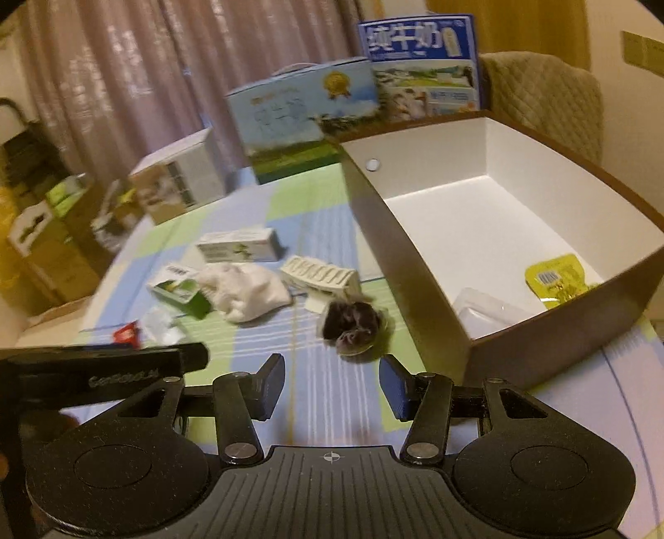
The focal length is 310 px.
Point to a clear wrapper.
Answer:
(486, 311)

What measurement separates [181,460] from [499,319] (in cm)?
28.8

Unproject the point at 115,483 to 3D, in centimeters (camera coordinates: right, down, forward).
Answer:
(-4.0, 3.6, 3.8)

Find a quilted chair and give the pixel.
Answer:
(544, 100)

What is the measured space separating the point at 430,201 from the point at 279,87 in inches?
13.10

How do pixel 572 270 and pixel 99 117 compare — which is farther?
pixel 99 117

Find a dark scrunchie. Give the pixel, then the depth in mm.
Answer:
(353, 321), 273 mm

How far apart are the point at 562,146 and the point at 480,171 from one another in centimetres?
18.7

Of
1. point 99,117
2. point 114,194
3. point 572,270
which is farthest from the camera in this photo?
point 99,117

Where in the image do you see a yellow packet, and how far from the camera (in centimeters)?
(556, 280), 26.1 centimeters

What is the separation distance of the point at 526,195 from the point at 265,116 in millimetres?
460

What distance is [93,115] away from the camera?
110.7cm

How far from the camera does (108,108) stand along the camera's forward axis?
1.11 m

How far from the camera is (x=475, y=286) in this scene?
30.1cm

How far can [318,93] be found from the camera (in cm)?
48.5

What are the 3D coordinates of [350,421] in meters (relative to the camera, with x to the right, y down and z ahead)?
(0.017, 0.109, 0.236)

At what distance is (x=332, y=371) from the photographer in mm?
276

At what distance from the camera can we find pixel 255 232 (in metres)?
0.40

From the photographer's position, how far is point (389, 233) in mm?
241

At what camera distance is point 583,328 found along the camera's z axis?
0.16 metres

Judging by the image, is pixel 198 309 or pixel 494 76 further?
pixel 494 76
